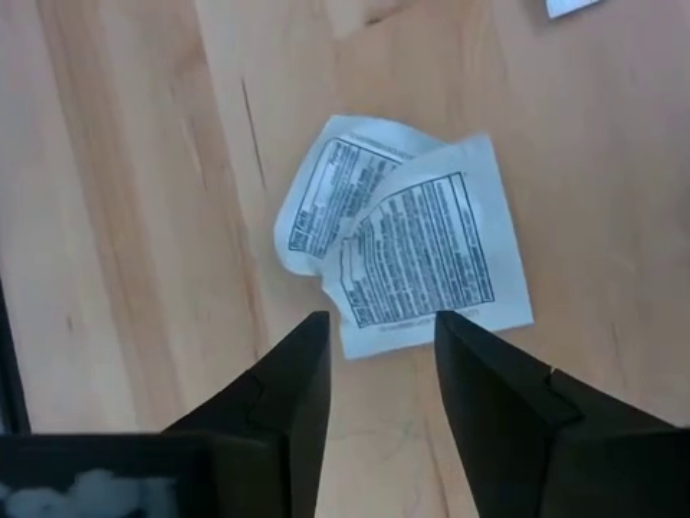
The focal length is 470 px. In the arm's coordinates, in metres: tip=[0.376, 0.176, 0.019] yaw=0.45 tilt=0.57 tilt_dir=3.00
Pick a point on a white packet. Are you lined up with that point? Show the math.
White packet: pixel (431, 213)
Going straight down, the gripper lands at: (422, 324)
Error right in the picture ≈ 0.003 m
Error up in the picture ≈ 0.030 m
Picture right, in the arm's axes = (cos(yaw), sin(yaw)) = (cos(0.45), sin(0.45)) = (0.900, 0.435)
Picture up, in the arm's axes = (-sin(yaw), cos(yaw)) = (-0.435, 0.900)
Move = error right × picture right + error up × picture up = 0.003 × (0.900, 0.435) + 0.030 × (-0.435, 0.900) = (-0.010, 0.028) m
New position = tip + move = (0.376, 0.176) + (-0.010, 0.028) = (0.366, 0.204) m
Length of the move = √((-0.010)² + 0.028²) = 0.030 m
Lined up (within 0.02 m)? 0.030 ≥ 0.02, so no
